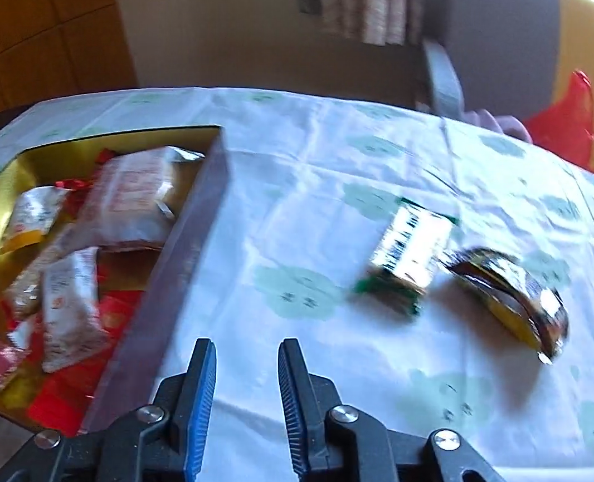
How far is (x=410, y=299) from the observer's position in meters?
0.224

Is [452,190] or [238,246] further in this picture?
[452,190]

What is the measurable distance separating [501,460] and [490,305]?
11.0 centimetres

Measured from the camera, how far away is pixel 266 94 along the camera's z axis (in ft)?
1.532

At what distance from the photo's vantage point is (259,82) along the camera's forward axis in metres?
1.409

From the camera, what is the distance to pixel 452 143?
15.15 inches

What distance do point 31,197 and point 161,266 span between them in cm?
20.7

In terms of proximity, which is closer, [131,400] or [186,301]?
[131,400]

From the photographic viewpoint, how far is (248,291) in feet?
0.763

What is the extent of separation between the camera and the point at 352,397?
18.1 cm

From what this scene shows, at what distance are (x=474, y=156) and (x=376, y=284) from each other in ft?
0.817

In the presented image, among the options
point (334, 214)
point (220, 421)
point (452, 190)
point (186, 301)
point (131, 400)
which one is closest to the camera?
point (131, 400)

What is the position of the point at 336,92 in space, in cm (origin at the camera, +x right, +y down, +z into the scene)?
(17.9, -61.9, 133.4)

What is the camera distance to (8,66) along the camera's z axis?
83.5 centimetres

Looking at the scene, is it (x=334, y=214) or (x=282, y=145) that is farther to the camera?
(x=282, y=145)

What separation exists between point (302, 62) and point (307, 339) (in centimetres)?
134.1

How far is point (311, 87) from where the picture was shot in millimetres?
1355

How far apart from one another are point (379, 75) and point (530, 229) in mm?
1135

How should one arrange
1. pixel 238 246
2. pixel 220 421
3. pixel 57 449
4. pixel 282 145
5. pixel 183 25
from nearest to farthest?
pixel 57 449 < pixel 220 421 < pixel 238 246 < pixel 282 145 < pixel 183 25

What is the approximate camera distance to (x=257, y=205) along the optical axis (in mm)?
296

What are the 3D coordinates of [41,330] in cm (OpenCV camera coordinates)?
(-17.3, 6.1, 18.0)

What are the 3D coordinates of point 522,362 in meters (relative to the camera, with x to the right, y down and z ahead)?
(0.163, 0.081, 0.193)

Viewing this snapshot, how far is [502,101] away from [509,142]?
0.636 metres
